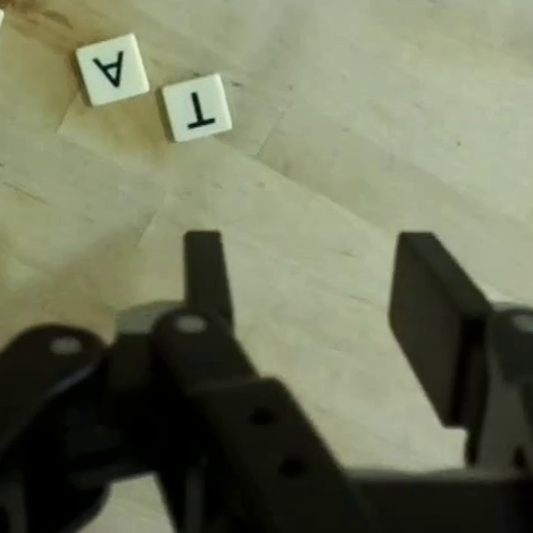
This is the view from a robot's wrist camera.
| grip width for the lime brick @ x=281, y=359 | not in view |
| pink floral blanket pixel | no pink floral blanket in view |
